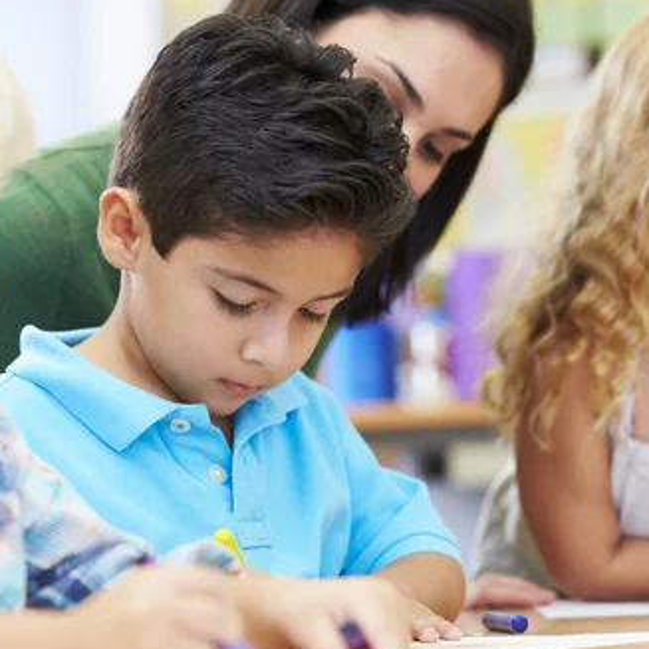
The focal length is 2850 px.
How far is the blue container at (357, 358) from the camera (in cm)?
327.3
